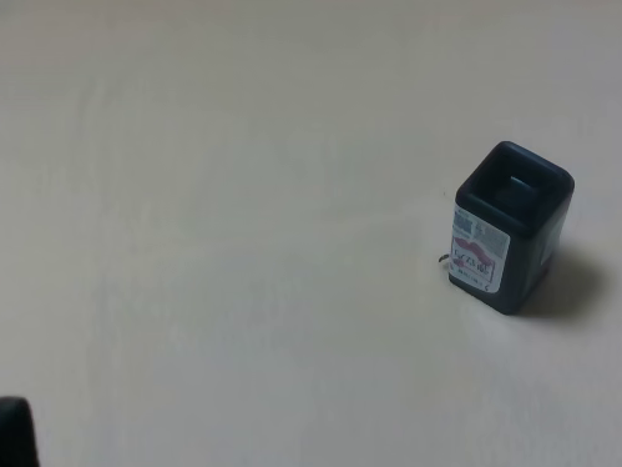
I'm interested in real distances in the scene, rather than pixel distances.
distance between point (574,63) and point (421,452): 302 mm
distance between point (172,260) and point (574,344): 233 mm
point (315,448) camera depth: 369 mm
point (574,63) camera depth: 524 mm
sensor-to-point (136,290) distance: 448 mm
